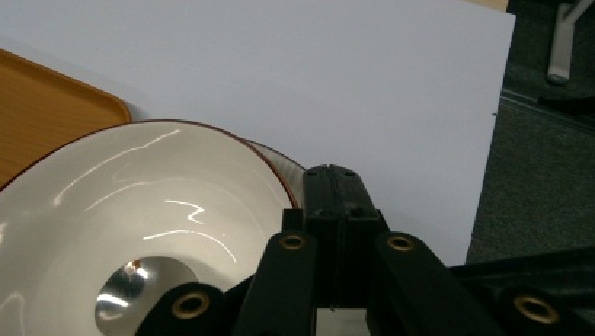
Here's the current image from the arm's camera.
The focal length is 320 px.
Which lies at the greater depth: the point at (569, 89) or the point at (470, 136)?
the point at (569, 89)
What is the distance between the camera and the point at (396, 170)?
8.1 inches
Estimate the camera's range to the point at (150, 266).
5.6 inches
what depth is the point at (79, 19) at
10.7 inches
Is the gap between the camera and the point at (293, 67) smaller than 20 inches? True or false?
true
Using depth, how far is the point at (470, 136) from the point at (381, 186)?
3.1 inches
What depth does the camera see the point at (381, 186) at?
7.9 inches
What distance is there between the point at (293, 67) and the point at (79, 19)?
7.7 inches
